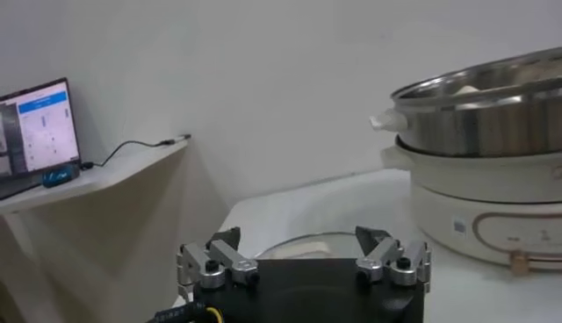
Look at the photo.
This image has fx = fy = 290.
**Question:** Which object has the greater depth, the steamer at x=483, y=114 or point x=17, y=39? Answer in a sentence.
**Answer:** Out of the steamer at x=483, y=114 and point x=17, y=39, the one further from the camera is point x=17, y=39.

**Question:** i need the depth for the cover at x=303, y=246
No need to be exact. Answer in a sentence.
**Answer:** The z-distance from the camera to the cover at x=303, y=246 is 40 cm.

**Question:** Could you estimate how far point x=18, y=29 is from the camera? No need to be exact. Tell me briefly.
**Answer:** Point x=18, y=29 sits 78 cm from the camera.

**Question:** For point x=494, y=195 and point x=22, y=130, whose distance to the camera is larger? Answer in a sentence.
**Answer:** Of the pair point x=494, y=195 and point x=22, y=130, the one farther out is point x=22, y=130.

**Question:** What's the spatial distance between the steamer at x=483, y=114 and the cover at x=303, y=246? No need to be exact. Answer in a sentence.
**Answer:** Taking depth into account, the steamer at x=483, y=114 and the cover at x=303, y=246 are 27 cm apart.

